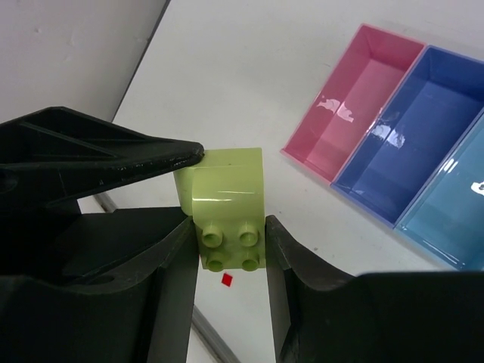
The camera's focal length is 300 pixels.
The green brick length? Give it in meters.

0.059m

